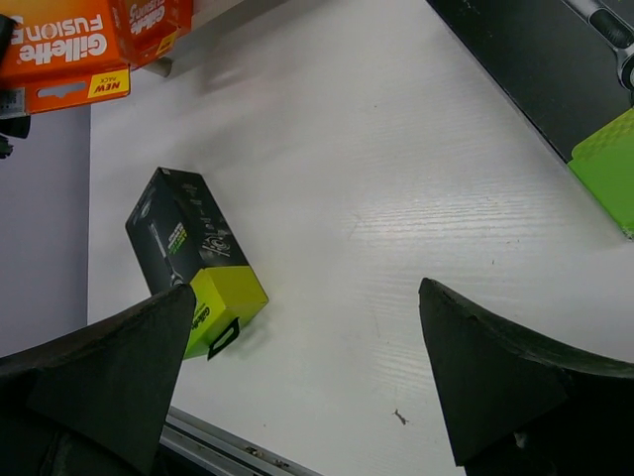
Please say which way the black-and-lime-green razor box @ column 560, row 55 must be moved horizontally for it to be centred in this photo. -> left
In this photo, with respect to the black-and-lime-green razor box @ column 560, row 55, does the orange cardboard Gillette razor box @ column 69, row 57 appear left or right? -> left
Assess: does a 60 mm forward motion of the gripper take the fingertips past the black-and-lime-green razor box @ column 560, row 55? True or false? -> False.
